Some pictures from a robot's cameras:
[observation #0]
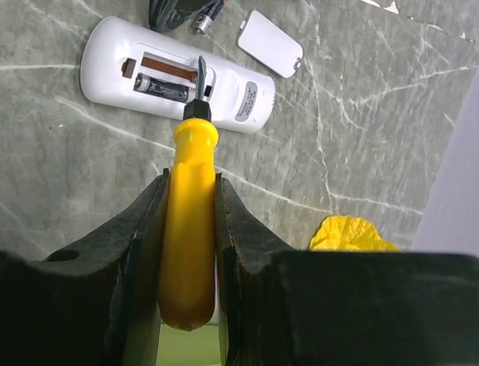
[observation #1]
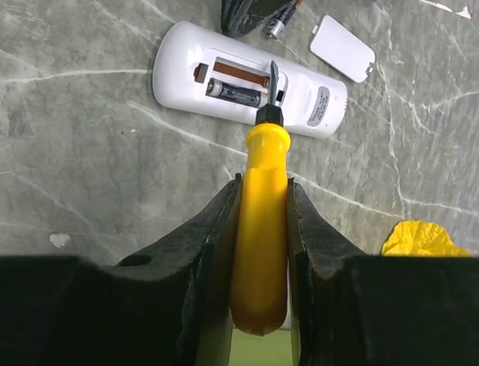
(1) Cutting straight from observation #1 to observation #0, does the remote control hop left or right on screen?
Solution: left
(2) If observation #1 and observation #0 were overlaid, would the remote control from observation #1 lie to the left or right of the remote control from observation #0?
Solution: right
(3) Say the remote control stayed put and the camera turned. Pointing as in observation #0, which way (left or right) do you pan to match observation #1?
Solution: left
